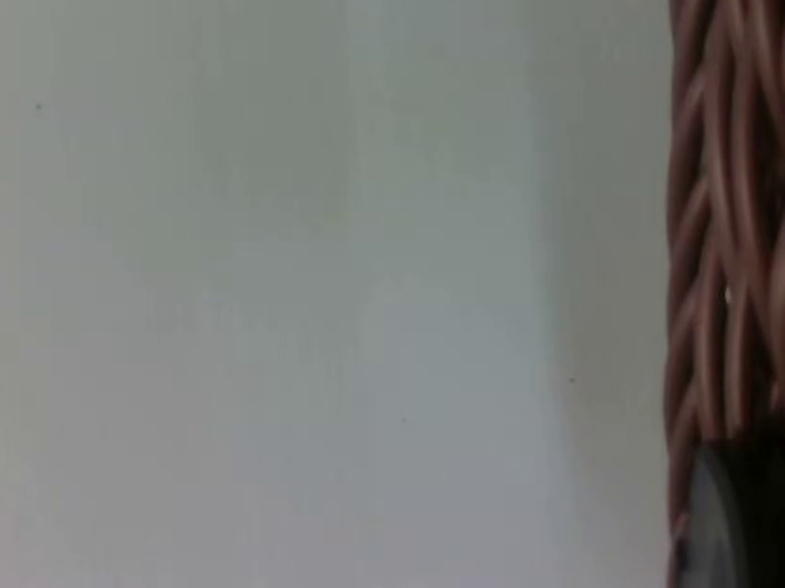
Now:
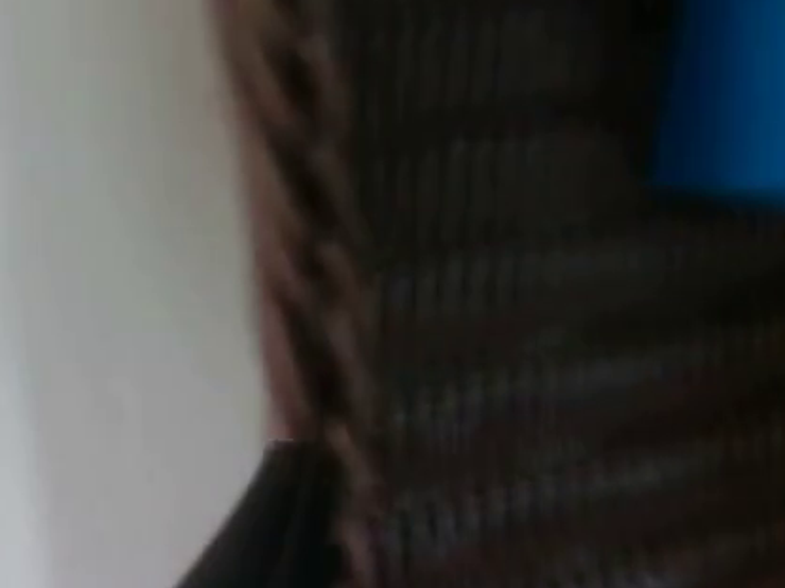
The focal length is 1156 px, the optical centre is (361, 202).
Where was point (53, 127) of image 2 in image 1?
out of view
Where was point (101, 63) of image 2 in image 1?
out of view
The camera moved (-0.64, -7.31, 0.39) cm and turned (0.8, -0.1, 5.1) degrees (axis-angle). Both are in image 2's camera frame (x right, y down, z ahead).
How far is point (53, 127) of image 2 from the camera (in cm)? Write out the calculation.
In image 1: out of view, so can't triangulate
Depth ≈ 21.2 cm
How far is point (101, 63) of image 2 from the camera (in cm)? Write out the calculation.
In image 1: out of view, so can't triangulate
Depth ≈ 21.5 cm
